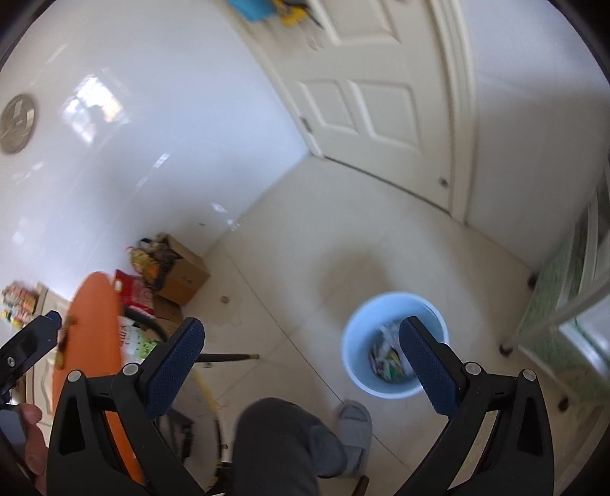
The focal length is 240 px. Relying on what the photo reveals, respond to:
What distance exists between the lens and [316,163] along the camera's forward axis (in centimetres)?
137.7

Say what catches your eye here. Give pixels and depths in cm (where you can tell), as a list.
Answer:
- bin (353, 343): 56.7 cm
- cardboard box (183, 279): 113.5 cm
- white rack (564, 305)

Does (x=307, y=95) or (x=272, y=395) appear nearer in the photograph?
(x=272, y=395)

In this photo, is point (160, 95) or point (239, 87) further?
point (239, 87)

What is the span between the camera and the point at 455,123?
0.48m

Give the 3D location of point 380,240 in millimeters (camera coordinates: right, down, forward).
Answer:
(331, -43, 940)

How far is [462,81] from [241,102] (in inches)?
40.90

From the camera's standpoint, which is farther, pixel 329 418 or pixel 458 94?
pixel 329 418

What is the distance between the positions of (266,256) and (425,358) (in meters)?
1.10

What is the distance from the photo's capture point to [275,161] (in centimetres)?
135.3

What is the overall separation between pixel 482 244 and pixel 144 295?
65.40 inches

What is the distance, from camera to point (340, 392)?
27.38 inches

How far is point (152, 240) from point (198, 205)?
0.33 m

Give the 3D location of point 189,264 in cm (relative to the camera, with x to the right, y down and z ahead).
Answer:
(-57.8, 7.2, 112.5)

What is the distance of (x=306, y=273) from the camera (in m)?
1.01

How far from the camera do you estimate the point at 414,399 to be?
579mm

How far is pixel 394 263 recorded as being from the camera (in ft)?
2.84

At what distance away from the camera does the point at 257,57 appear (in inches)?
34.56
